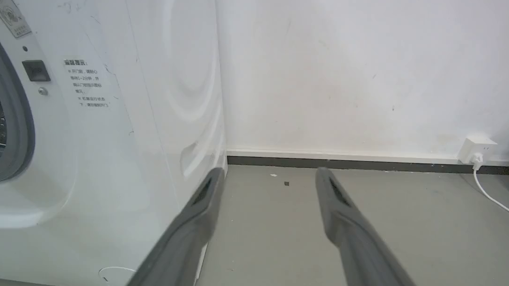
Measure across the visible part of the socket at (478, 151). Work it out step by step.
True span ≈ 10.5 cm
Opposite edges: (463, 144), (489, 157)
Apparent span = √((489 - 463)² + (157 - 144)²) = 29 px
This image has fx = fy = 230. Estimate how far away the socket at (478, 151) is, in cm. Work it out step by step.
Distance = focal length × true span / apparent span = 230 × 10.5 / 29 = 83.3 cm
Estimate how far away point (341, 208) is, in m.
0.086
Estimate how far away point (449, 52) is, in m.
0.657
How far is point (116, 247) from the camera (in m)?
0.376
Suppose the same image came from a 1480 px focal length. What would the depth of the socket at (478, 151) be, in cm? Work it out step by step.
Distance = focal length × true span / apparent span = 1480 × 10.5 / 29 = 535.9 cm
